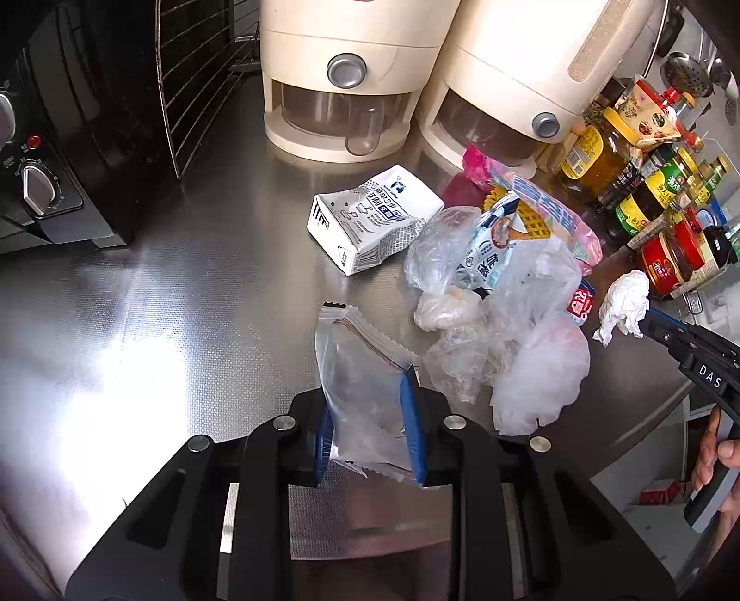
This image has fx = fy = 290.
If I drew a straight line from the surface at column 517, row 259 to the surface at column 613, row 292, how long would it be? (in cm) 9.4 centimetres
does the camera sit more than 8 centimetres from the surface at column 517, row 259 yes
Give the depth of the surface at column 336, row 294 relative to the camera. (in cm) 18.2 centimetres
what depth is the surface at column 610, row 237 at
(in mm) 290 millimetres
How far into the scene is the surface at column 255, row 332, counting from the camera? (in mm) 162 millimetres
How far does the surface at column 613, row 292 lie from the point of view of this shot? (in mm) 149 millimetres
